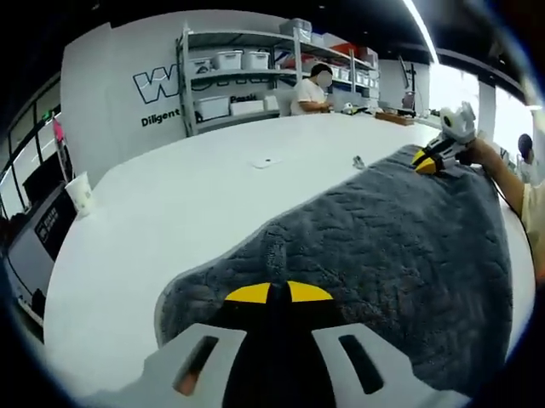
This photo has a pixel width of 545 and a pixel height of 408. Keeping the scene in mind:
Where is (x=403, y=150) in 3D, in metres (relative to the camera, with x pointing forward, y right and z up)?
(0.375, 0.336, 0.139)

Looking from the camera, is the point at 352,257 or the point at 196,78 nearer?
the point at 352,257

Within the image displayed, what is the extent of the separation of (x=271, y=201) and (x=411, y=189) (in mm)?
212

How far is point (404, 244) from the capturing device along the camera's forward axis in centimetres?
13.6

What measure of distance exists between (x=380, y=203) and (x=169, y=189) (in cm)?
33.3

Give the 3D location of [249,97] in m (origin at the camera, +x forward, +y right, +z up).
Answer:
(2.442, -0.405, 1.655)

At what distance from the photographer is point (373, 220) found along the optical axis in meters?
0.169

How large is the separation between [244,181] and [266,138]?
29.3 centimetres

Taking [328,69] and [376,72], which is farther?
[376,72]

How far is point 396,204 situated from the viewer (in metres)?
0.188

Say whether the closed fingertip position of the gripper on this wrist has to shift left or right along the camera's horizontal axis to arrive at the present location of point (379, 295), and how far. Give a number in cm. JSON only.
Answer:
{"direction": "right", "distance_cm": 7.8}

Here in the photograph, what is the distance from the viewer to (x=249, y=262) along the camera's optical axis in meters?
0.141

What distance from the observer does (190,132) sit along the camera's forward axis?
2.011 metres

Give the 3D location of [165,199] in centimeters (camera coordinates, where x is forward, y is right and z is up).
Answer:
(25.7, -18.1, 0.7)

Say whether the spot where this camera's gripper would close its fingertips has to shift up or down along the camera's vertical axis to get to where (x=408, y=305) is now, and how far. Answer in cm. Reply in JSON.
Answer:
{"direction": "down", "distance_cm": 2.3}

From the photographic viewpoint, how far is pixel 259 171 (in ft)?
1.024

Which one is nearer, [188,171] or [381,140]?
[188,171]

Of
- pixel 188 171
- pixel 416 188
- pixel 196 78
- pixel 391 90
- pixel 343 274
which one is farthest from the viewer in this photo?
pixel 391 90

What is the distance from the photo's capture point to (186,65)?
1.231 meters

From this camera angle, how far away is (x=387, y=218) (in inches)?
6.59

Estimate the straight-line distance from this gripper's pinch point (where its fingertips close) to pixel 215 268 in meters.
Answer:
0.052

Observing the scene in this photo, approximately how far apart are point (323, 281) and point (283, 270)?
32 millimetres

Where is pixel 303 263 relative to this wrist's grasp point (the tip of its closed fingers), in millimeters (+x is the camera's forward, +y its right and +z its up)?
(12, 24, 3)

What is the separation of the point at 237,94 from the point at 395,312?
112.79 inches

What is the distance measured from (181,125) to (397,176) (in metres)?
2.504

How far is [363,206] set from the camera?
0.630 feet

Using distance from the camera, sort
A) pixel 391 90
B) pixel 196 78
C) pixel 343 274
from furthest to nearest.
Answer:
pixel 391 90
pixel 196 78
pixel 343 274
